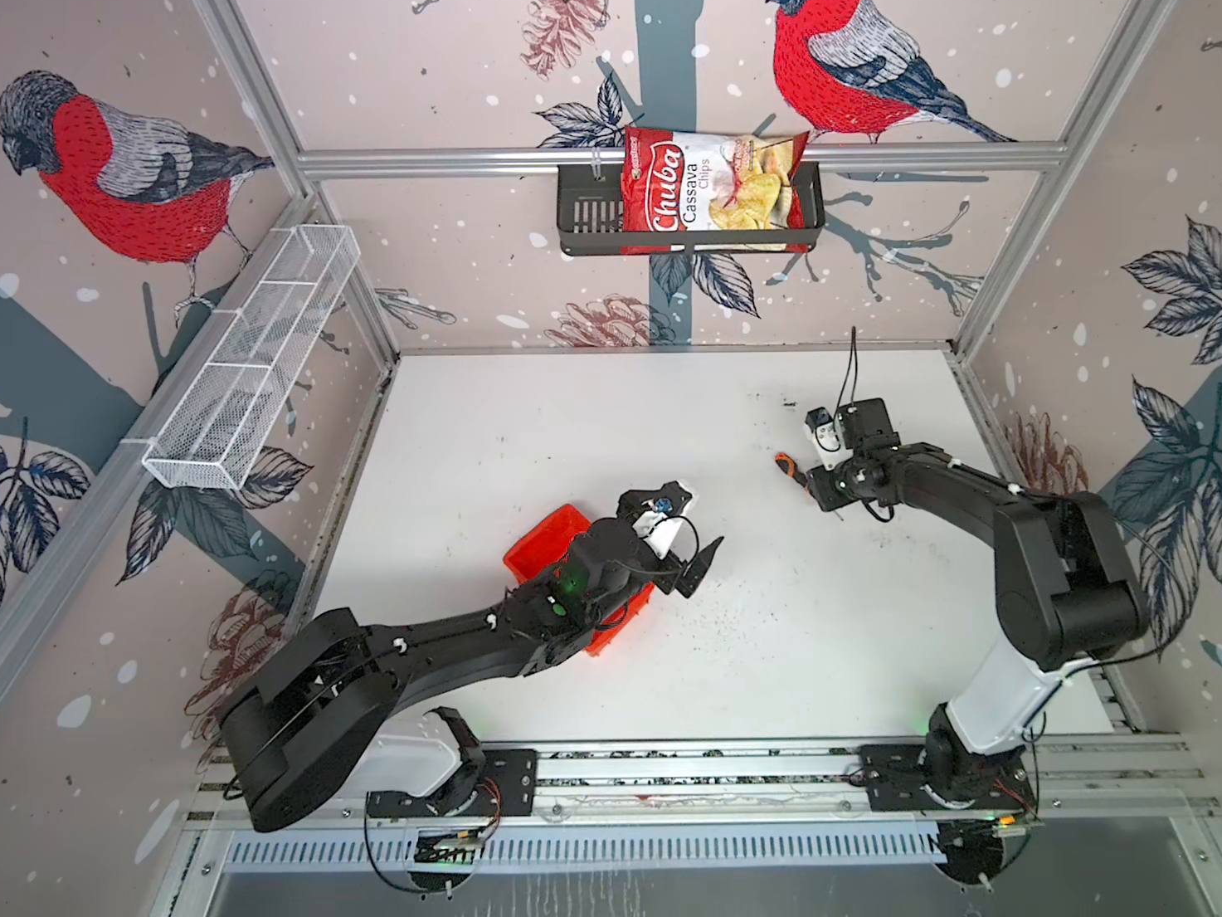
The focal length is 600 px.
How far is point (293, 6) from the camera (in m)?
0.801
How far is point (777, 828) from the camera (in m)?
0.720
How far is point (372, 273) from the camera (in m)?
1.129
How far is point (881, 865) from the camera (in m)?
0.699
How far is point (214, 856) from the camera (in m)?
0.708
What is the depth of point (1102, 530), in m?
0.505
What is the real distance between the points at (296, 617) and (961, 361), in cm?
132.1
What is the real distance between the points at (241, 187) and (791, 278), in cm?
90.8
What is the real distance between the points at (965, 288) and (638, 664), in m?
0.925
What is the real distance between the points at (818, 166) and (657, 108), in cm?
26.1
